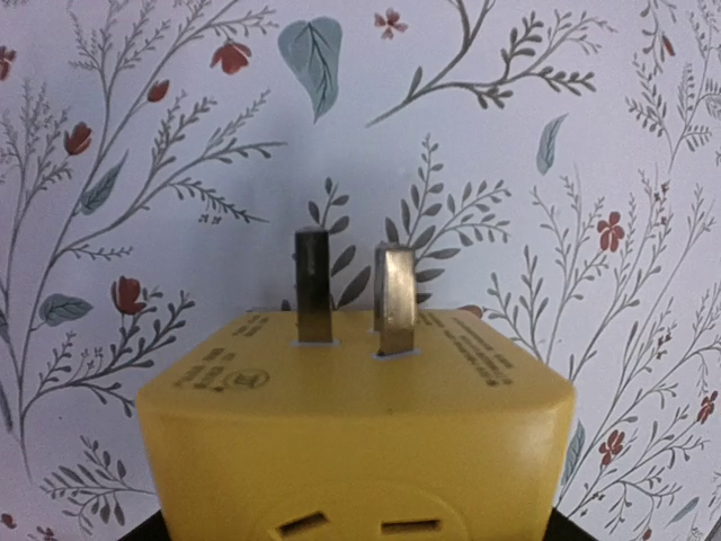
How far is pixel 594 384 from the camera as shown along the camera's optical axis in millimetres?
118

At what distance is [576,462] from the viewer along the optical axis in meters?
0.12

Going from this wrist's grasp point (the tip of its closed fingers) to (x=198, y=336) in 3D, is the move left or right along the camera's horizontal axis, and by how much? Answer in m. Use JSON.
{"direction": "left", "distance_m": 0.046}

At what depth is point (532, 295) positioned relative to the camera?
0.371 ft

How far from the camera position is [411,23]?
0.10 m

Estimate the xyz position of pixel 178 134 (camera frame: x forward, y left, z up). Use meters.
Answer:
(0.099, 0.052, 0.038)

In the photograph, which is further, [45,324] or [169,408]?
[45,324]

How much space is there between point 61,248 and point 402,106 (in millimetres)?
115

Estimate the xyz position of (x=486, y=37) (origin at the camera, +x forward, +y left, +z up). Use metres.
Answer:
(0.106, -0.042, 0.075)

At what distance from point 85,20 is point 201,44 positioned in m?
0.05

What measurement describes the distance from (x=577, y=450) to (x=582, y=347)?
0.04m

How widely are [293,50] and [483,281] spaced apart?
3.53 inches

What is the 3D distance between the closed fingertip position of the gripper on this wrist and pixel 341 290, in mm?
48

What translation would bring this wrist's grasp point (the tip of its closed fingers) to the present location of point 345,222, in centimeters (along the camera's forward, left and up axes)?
(1.3, 0.4, 6.4)

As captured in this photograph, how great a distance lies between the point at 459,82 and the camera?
107 millimetres

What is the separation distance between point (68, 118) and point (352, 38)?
0.10 meters

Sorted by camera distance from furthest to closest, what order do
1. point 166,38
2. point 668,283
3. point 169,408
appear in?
point 668,283 > point 166,38 > point 169,408

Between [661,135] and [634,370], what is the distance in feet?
0.31

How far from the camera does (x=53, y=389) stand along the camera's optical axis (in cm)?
9.9

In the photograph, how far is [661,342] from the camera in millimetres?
122

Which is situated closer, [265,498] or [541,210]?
[265,498]

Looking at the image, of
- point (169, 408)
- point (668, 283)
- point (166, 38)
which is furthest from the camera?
point (668, 283)

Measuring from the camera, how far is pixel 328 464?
0.04 m

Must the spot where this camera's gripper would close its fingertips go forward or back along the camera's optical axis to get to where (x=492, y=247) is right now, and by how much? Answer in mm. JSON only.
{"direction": "forward", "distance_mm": 18}

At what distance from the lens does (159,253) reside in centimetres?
10.1

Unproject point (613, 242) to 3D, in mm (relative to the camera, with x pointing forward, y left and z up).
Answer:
(116, -91, 8)

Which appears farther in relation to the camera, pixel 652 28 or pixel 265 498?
pixel 652 28
